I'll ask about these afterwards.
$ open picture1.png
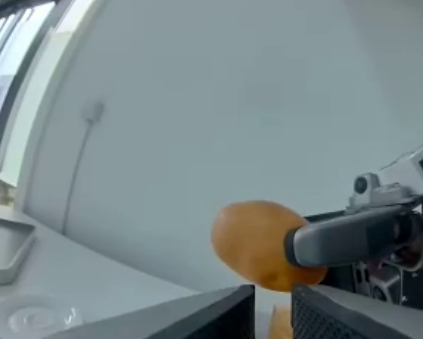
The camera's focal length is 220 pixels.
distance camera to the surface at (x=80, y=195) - 88.8 cm
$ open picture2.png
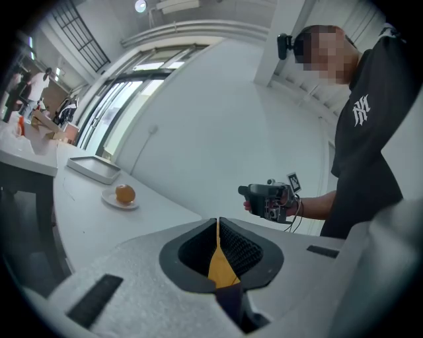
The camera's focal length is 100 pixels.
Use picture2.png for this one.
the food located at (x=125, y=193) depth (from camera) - 30.2 cm
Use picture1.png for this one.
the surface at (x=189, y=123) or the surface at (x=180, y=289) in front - The surface at (x=180, y=289)
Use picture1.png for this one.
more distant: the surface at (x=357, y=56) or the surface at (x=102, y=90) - The surface at (x=102, y=90)
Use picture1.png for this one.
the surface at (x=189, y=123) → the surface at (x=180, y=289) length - 56.0 cm
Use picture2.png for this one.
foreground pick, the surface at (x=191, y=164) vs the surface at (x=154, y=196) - The surface at (x=154, y=196)
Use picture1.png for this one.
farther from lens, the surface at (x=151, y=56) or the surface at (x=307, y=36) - The surface at (x=151, y=56)
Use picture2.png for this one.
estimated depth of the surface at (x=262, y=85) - 105.3 cm
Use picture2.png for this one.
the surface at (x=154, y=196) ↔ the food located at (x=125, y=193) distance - 29.0 cm
